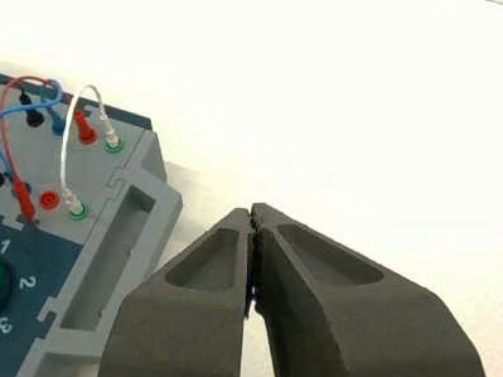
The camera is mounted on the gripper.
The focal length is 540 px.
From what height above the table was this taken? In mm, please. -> The camera is at 427mm.
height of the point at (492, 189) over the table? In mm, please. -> Its height is 0mm.
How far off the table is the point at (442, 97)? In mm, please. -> Its height is 0mm.
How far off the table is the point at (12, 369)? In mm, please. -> It's 88mm up.
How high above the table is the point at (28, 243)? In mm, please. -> It's 88mm up.
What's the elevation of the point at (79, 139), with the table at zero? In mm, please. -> Its height is 88mm.
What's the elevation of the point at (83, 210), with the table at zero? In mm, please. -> Its height is 88mm.
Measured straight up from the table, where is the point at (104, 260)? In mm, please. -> Its height is 74mm.
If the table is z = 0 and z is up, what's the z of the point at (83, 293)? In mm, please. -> It's 78mm up.
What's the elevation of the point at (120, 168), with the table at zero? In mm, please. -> Its height is 88mm.
